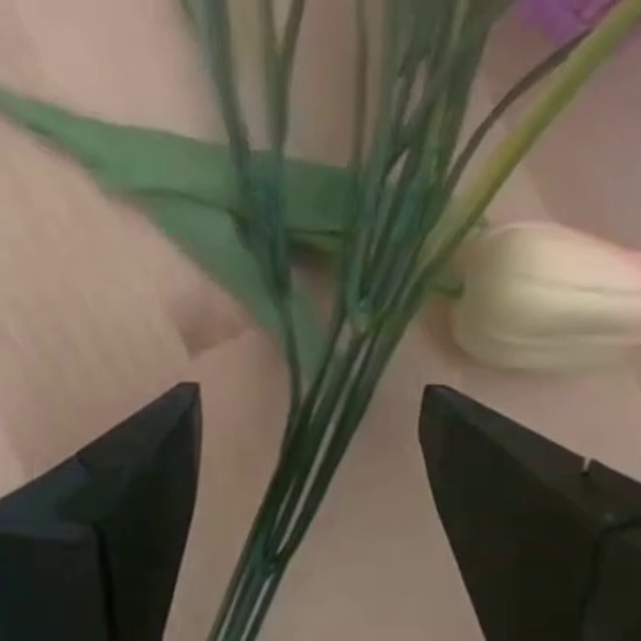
Relative to the gripper, the cream tulip at 568,292 is on the right.
For pointing at the cream tulip at 568,292, the required shift in the wrist image is up.
